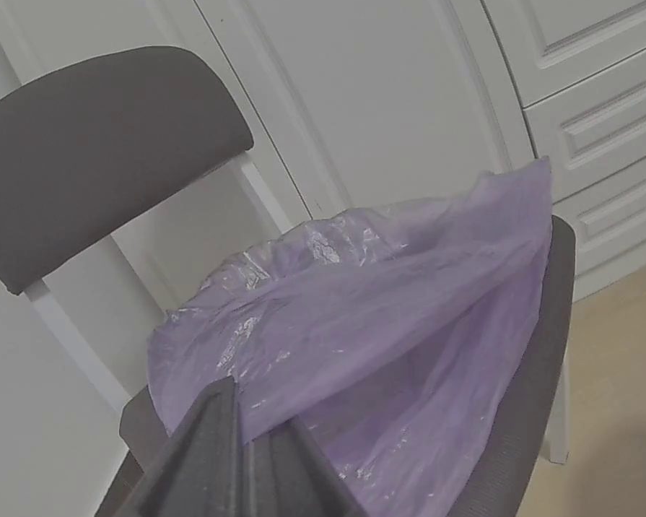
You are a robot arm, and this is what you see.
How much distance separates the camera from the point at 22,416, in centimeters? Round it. I'd estimate 57 centimeters.
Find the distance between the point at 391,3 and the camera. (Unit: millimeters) Around 483 millimeters.
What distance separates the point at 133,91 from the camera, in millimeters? 391 millimeters.
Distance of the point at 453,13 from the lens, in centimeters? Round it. I'd say 49 centimeters.
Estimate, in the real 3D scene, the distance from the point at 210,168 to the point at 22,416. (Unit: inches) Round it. Roughly 25 inches.
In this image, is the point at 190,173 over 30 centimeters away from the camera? yes
